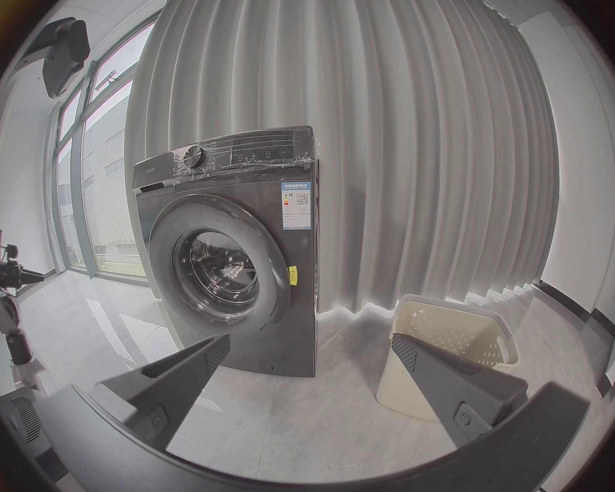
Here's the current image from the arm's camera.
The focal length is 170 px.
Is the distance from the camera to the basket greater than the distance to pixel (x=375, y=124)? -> No.
